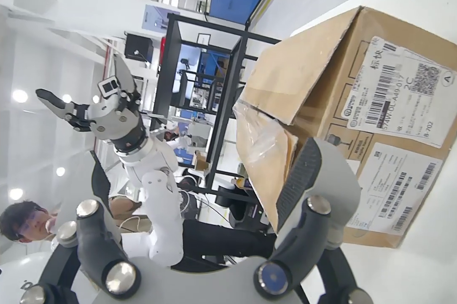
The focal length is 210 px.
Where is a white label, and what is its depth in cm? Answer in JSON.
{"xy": [402, 94], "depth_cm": 18.8}
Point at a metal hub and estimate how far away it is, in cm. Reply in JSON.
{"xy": [33, 297], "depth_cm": 6.1}
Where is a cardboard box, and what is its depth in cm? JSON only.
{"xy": [365, 81], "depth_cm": 18.6}
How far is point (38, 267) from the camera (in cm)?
38.6
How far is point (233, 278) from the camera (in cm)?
6.1
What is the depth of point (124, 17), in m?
3.596
